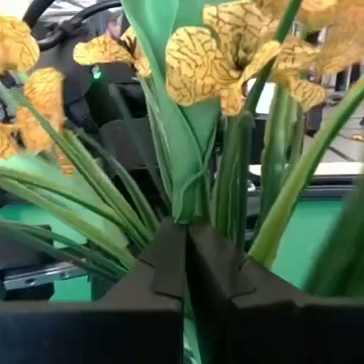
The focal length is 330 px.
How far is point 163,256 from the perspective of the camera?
7.6cm

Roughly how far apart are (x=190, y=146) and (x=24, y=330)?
0.275 feet

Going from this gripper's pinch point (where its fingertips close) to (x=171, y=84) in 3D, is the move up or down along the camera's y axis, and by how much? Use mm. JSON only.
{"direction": "up", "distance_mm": 47}

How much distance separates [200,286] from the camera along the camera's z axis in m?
0.08

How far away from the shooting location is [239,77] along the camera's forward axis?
0.345 feet

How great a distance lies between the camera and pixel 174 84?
3.98 inches

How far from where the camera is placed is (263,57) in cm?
10.4

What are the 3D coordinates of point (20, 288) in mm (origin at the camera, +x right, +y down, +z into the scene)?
(-91, 61, 177)

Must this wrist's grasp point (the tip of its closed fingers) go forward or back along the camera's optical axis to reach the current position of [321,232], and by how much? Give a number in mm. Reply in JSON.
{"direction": "forward", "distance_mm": 362}

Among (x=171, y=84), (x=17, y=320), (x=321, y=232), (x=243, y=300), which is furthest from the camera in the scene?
(x=321, y=232)

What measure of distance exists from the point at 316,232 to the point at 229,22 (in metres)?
0.42

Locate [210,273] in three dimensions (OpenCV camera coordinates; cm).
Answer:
(0.6, 2.0, 7.2)

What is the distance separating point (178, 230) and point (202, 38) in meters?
0.06

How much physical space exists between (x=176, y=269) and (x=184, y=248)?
12 mm

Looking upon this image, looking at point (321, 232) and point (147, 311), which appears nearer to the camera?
point (147, 311)

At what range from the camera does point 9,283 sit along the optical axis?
171 millimetres

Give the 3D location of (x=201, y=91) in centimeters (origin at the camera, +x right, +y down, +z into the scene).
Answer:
(0.6, -2.8, 10.3)

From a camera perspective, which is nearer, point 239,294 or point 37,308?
point 37,308

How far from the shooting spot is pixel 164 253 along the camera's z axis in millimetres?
77

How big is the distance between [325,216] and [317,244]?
0.264 feet

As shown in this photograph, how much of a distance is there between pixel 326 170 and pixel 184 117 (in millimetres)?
617

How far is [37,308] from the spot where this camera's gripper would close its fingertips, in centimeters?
7.8

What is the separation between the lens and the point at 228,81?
0.10 meters

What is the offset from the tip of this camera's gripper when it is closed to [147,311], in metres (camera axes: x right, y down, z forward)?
(-0.002, -0.004, -0.075)

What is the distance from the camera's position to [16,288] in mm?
176

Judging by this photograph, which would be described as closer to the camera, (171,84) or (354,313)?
(354,313)

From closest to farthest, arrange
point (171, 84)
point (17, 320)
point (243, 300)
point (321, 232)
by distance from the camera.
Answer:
point (17, 320), point (243, 300), point (171, 84), point (321, 232)
